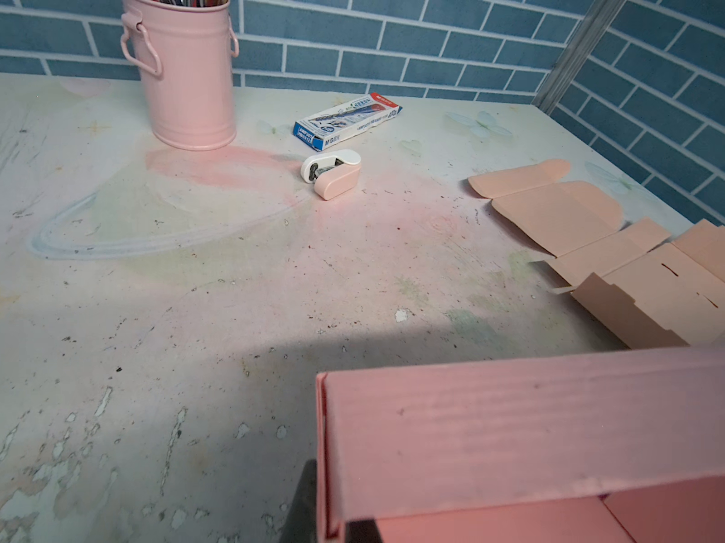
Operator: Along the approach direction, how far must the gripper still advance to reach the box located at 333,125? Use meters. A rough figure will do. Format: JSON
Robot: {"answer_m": 0.40}
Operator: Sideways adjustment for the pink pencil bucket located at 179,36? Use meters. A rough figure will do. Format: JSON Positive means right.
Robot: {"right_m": -0.12}
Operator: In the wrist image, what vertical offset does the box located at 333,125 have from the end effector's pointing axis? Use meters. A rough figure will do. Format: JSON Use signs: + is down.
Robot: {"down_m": -0.10}
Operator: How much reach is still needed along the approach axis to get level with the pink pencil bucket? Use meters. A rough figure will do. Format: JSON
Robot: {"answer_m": 0.27}
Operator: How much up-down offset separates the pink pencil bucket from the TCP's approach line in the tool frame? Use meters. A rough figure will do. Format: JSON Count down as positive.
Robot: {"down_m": -0.16}
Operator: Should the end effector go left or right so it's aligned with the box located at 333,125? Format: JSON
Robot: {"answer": "right"}
